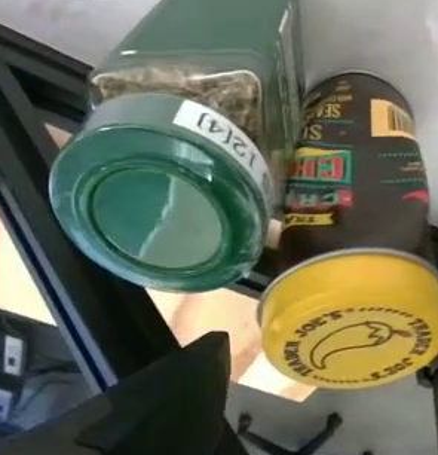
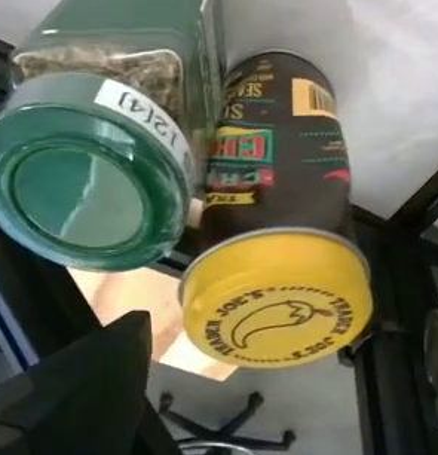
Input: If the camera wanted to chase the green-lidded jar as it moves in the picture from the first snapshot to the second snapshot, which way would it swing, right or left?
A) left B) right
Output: A) left
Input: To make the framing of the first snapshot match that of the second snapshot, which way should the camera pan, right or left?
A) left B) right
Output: B) right
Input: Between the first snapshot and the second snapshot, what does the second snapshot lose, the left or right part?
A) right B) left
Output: B) left
